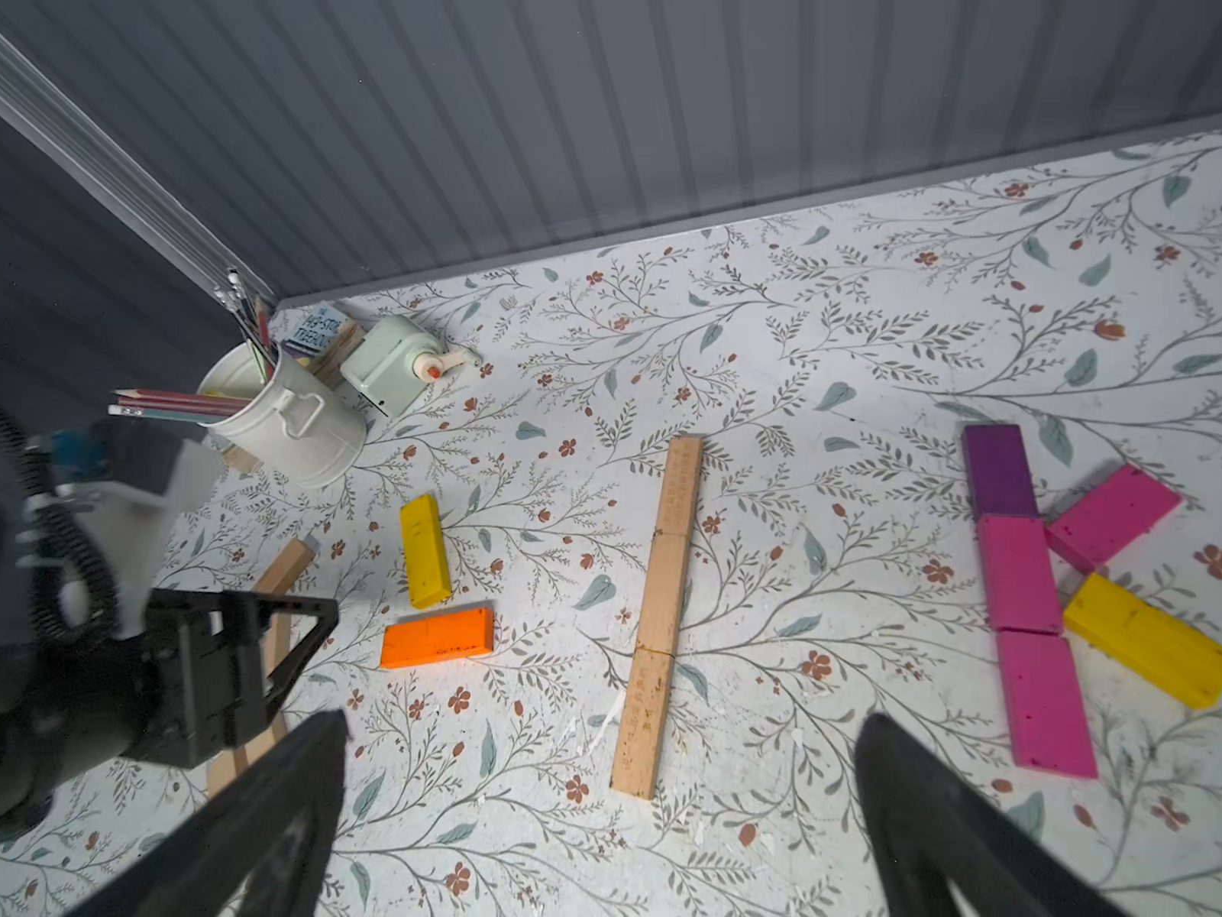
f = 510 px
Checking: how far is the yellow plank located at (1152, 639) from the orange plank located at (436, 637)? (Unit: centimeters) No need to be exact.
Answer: Around 43cm.
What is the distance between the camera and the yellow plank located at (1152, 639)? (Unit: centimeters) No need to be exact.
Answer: Around 26cm.
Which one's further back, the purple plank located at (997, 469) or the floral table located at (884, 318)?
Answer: The floral table.
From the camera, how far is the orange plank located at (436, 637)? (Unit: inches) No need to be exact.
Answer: Around 15in.
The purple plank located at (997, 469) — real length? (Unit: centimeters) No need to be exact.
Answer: Around 6cm.
